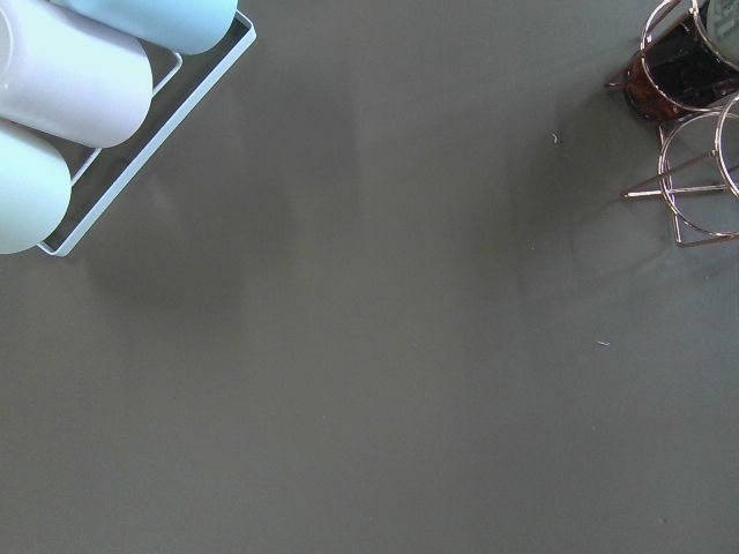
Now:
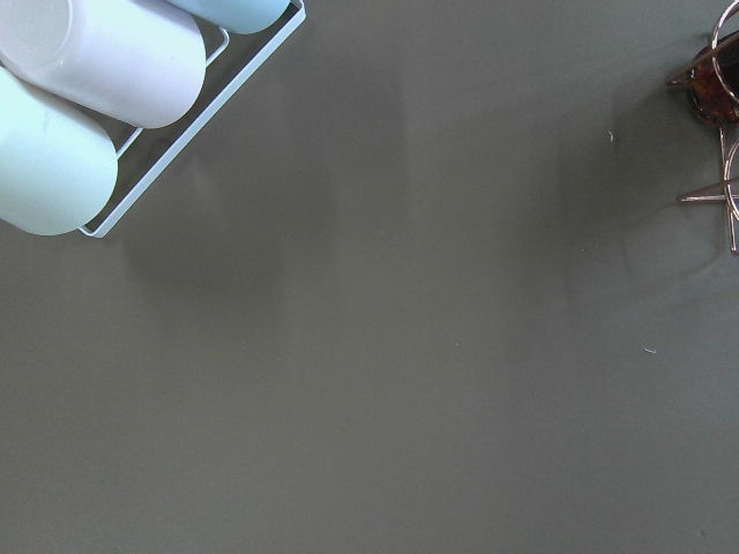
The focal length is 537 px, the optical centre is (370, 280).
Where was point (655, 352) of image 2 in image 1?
[608, 344]
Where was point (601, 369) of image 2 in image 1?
[556, 363]
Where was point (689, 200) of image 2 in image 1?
[633, 196]
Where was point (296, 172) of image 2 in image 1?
[252, 185]
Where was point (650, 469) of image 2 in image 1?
[610, 458]
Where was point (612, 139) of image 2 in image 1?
[556, 140]
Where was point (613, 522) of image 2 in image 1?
[576, 512]
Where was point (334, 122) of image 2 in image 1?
[287, 136]
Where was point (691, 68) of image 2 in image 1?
[626, 70]
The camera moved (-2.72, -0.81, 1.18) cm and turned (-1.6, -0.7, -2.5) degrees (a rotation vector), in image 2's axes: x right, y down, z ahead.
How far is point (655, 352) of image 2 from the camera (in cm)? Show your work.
Match in image 1: (608, 344)
Lens distortion: small
Without the rotation = (608, 344) rotated by (1.6, 0.7, 2.5) degrees = (612, 340)
Disparity in x = 612 − 655 = -43 px
Pixels from centre = 612 − 370 = 242 px
Depth = (focal length × move right − pixels from centre × move ahead) ÷ disparity = (537 × (-2.72) − 242 × 1.18) ÷ (-43) = (-1460.64 − 285.56) ÷ (-43) = -1746.2 ÷ (-43) = 40.6 cm
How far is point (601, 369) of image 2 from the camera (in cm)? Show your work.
Match in image 1: (556, 363)
Lens distortion: small
Without the rotation = (556, 363) rotated by (1.6, 0.7, 2.5) degrees = (559, 356)
Disparity in x = 559 − 601 = -42 px
Pixels from centre = 559 − 370 = 189 px
Depth = (focal length × move right − pixels from centre × move ahead) ÷ disparity = (537 × (-2.72) − 189 × 1.18) ÷ (-42) = (-1460.64 − 223.02) ÷ (-42) = -1683.66 ÷ (-42) = 40.1 cm
